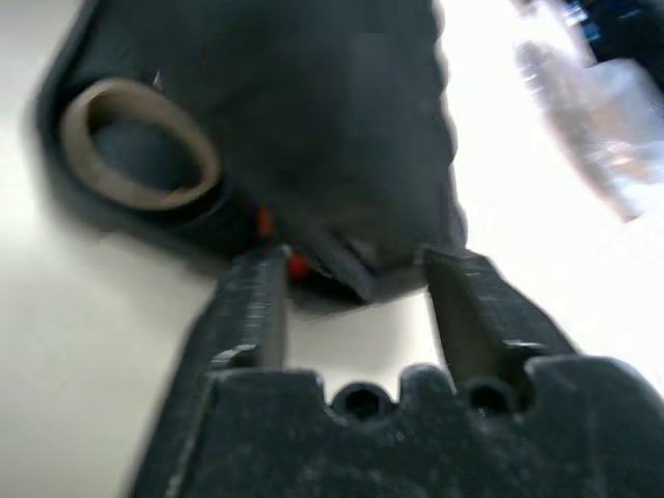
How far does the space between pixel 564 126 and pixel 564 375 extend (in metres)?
0.45

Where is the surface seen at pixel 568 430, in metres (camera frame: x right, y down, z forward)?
(0.031, 0.024, 0.052)

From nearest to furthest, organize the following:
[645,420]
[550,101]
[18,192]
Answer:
[645,420], [18,192], [550,101]

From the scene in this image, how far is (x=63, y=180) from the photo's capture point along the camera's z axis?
136mm

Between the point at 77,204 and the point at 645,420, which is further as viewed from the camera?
the point at 77,204

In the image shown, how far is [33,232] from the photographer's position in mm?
126

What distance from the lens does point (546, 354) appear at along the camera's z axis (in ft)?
0.22

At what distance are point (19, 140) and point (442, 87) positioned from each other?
0.465ft

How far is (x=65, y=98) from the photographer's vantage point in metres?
0.14

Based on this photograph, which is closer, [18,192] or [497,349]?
[497,349]

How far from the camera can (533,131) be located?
0.44 metres

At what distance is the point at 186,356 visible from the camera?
0.07 metres

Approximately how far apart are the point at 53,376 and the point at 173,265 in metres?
0.05

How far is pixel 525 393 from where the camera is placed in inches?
2.45

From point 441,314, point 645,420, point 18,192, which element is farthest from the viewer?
point 18,192

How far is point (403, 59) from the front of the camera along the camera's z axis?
0.12 m

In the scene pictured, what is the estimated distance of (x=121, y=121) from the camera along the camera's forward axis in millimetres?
153

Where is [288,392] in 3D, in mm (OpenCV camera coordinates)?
(-6, 22, 60)

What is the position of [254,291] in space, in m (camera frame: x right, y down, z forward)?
(-0.014, 0.009, 0.077)

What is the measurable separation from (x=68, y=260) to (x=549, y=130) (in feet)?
1.51

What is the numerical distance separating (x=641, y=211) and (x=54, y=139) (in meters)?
0.50

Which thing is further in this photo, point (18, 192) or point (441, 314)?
point (18, 192)

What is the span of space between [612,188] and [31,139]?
1.678 ft
